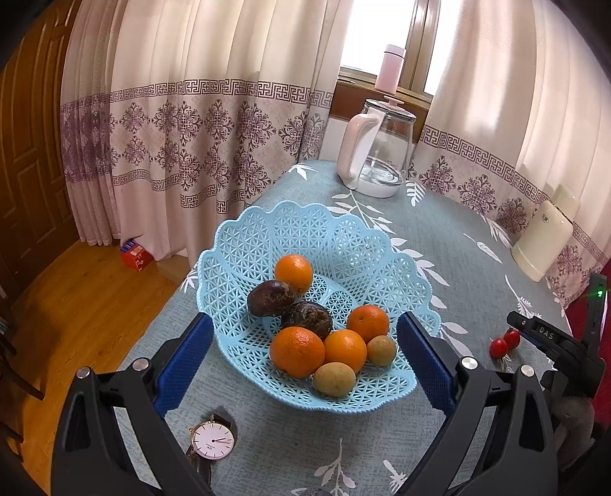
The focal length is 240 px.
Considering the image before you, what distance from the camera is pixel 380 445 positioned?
133 millimetres

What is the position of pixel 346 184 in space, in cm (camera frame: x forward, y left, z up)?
(46.9, -9.0, 13.7)

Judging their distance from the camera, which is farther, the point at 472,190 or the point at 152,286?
the point at 152,286

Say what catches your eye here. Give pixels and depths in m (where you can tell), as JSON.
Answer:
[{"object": "light-blue lattice basket", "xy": [306, 214], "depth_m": 0.266}, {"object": "red box", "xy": [133, 254], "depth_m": 1.007}, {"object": "pink bottle", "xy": [390, 69], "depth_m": 0.485}, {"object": "glass kettle", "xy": [376, 153]}, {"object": "wristwatch", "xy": [211, 441], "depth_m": 0.111}]

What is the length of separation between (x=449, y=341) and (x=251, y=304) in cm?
22.7

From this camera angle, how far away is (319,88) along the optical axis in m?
0.54

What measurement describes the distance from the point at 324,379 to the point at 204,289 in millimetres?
103

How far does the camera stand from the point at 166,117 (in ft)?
2.21

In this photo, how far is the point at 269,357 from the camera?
0.17 m

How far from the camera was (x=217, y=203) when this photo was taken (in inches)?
29.99

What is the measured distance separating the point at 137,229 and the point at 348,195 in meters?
1.15

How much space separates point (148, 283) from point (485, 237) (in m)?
1.36

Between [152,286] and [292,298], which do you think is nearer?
[292,298]

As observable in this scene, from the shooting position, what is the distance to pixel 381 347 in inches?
6.71

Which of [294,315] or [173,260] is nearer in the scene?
[294,315]

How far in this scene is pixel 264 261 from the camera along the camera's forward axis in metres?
0.24

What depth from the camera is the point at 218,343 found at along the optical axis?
5.05 inches

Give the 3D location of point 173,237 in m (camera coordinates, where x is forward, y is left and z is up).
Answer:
(0.998, 0.616, 0.062)
